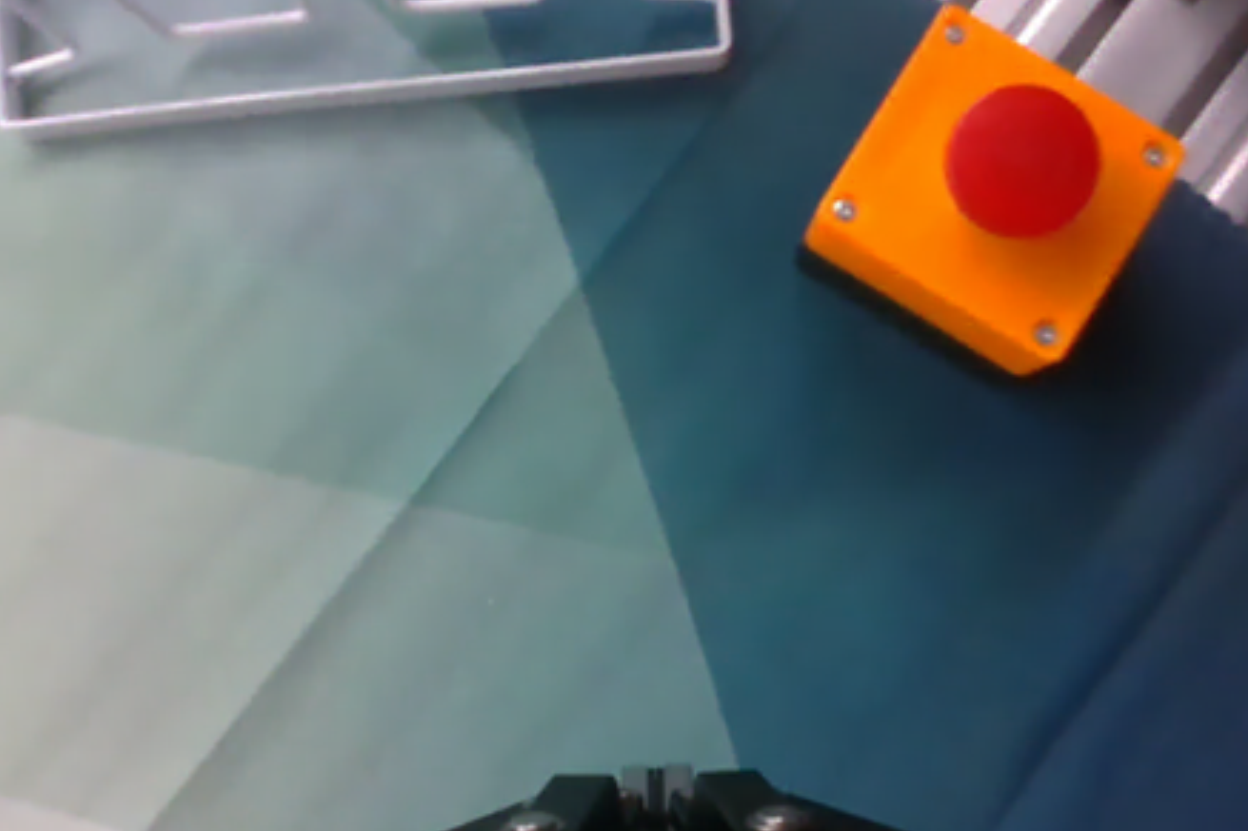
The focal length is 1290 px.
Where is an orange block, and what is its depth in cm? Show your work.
Location: (986, 212)
Edge pixels: (872, 121), (1119, 270)
Size in the image = √((1119 − 872)² + (270 − 121)²) = 288 px
Physical size ≈ 7.9 cm
Distance from the camera = focal length × physical size / size in the image = 1290 × 7.9 / 288 = 35.4 cm
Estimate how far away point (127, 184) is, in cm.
41.6
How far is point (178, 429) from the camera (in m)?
0.412
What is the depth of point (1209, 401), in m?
0.417
